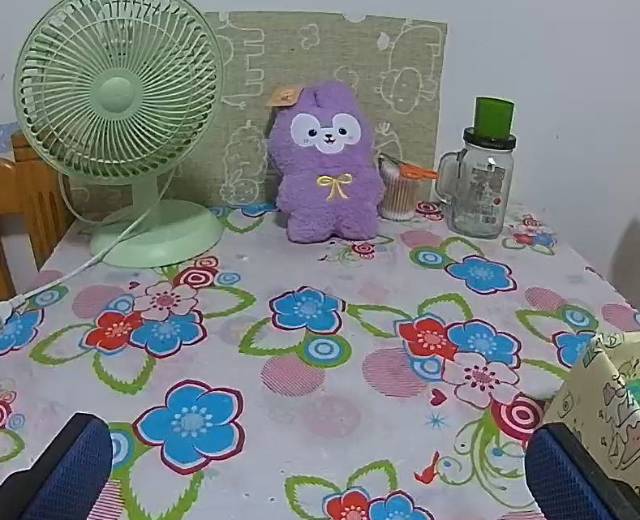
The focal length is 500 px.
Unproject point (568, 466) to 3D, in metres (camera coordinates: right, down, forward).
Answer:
(0.051, 0.042, 0.087)

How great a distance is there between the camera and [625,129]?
2.523 ft

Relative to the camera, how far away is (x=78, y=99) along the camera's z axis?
16.53 inches

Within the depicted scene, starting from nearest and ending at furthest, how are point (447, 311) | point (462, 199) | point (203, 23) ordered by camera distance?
point (203, 23)
point (447, 311)
point (462, 199)

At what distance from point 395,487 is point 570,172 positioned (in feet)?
2.294

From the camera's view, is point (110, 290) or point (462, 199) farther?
point (462, 199)

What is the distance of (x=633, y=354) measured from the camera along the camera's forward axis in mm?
293

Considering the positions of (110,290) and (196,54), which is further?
(110,290)

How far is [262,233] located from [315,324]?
0.703 feet

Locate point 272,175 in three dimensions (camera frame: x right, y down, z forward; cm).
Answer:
(-7.0, -12.4, 72.8)

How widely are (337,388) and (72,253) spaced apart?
1.300 ft

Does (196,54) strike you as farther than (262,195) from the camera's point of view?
No

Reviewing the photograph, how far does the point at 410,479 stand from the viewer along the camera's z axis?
12.18 inches

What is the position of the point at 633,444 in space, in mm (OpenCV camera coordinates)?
(176, 102, 225)

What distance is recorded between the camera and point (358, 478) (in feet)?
1.019

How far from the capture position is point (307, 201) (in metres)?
0.607

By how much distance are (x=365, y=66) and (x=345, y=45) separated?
42 mm

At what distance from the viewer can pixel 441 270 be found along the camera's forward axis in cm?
57.2

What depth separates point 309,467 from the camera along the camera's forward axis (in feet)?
1.047

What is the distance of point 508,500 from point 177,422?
0.803ft

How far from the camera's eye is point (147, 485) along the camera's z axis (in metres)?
0.295

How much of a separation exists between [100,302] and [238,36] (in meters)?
0.396

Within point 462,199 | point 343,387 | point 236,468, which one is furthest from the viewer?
point 462,199
